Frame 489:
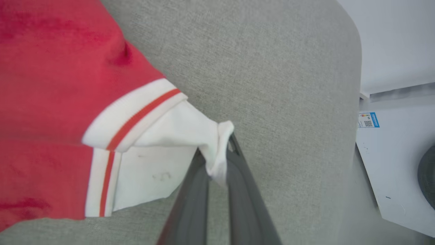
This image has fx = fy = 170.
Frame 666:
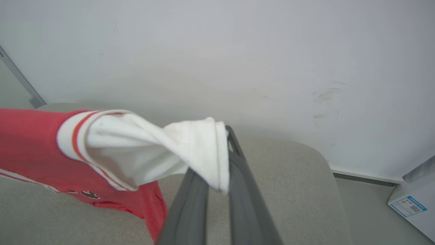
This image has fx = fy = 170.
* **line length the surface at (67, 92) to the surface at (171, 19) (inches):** 28.2
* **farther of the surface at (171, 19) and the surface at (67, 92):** surface at (67, 92)
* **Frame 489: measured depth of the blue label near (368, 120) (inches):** 27.4
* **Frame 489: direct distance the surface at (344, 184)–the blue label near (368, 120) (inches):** 25.9
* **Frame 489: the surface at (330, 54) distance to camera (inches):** 9.7
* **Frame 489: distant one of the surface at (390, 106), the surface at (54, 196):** surface at (390, 106)
